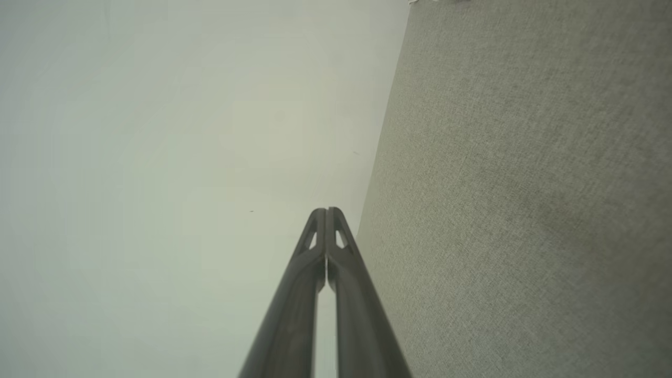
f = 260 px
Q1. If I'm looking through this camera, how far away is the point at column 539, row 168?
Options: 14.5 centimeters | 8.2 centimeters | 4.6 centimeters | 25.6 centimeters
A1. 14.5 centimeters

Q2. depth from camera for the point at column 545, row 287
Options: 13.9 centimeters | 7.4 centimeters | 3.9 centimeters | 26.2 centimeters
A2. 13.9 centimeters

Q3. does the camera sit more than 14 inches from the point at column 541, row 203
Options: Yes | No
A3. No

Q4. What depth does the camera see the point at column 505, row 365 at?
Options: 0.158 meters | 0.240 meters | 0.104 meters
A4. 0.158 meters

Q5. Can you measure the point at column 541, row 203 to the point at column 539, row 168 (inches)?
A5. 0.8 inches

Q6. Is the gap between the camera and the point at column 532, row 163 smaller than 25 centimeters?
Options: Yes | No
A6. Yes

